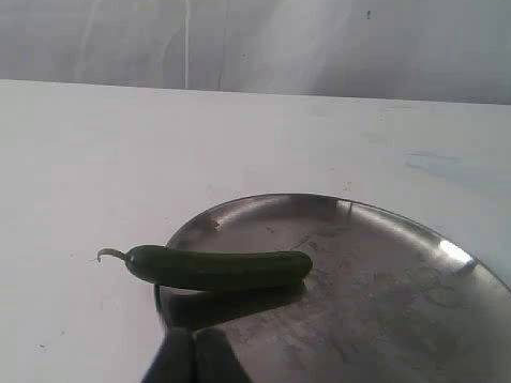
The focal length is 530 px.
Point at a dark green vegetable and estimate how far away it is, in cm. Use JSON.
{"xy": [153, 263], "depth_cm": 34.6}
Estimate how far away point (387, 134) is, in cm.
65.1
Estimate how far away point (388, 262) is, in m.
0.419
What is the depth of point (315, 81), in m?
0.768
